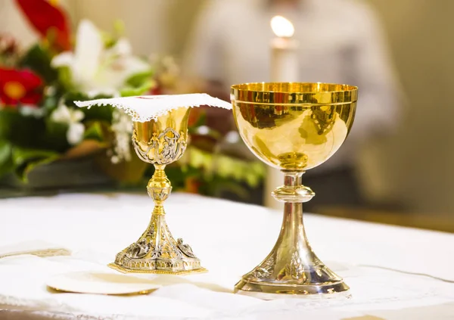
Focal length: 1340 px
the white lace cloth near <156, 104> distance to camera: 1.45m
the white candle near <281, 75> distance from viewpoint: 1.92m
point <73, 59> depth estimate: 2.11m
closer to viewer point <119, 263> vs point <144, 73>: point <119, 263>
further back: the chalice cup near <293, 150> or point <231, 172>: point <231, 172>
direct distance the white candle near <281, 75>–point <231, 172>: 0.35m
